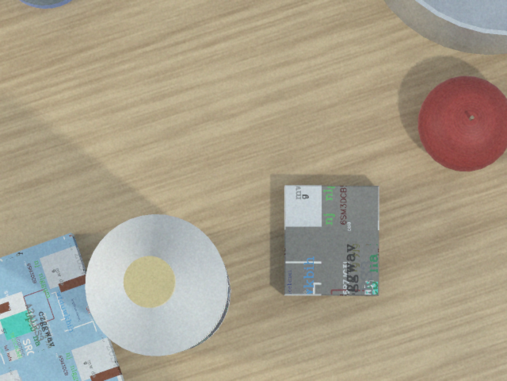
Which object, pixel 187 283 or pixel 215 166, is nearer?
pixel 187 283

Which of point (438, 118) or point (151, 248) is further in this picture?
point (438, 118)

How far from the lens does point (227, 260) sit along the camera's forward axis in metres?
1.42

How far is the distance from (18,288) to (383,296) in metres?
0.27

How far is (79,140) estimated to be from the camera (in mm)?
1429

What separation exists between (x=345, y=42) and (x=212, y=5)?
10.4 cm

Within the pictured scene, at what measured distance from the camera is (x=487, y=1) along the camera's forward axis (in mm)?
1433

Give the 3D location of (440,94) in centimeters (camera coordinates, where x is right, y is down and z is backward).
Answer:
(13.5, -6.9, -137.8)

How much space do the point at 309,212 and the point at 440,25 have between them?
0.17 meters

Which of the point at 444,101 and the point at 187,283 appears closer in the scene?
the point at 187,283

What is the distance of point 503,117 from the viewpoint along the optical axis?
1374 millimetres

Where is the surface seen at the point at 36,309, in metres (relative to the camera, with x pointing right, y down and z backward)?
(-0.159, 0.087, -1.398)

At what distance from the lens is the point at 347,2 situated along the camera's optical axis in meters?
1.44

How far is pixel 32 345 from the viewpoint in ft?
4.58

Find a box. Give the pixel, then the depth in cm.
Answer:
(331, 240), 139.8 cm

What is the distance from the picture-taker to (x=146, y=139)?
4.688 feet

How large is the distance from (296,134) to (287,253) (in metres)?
0.09

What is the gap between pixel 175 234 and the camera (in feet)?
3.84
